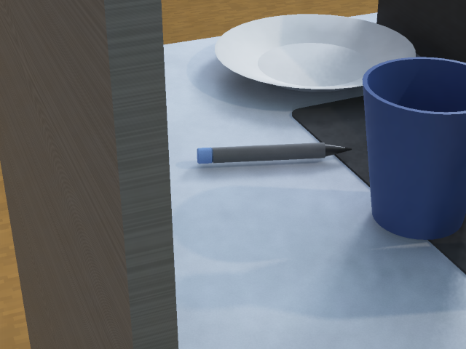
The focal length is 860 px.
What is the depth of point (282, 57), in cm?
82.1
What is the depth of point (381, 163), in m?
0.543
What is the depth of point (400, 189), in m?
0.542
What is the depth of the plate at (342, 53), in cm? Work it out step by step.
True size ~ 18.4 cm
Edge pixels: (215, 53), (415, 53)
Size in the image = 415 - 215 = 200 px
Depth = focal length * true size / size in the image = 860 * 18.4 / 200 = 79.1 cm
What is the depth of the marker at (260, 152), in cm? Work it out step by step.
True size ~ 11.8 cm
Edge pixels: (197, 155), (351, 149)
Size in the image = sqrt((351 - 197)**2 + (155 - 149)**2) = 154 px
Depth = focal length * true size / size in the image = 860 * 11.8 / 154 = 65.9 cm
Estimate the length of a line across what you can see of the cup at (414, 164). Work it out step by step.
True size ~ 12.1 cm
Edge pixels: (414, 57), (414, 238)
Size in the image = 238 - 57 = 181 px
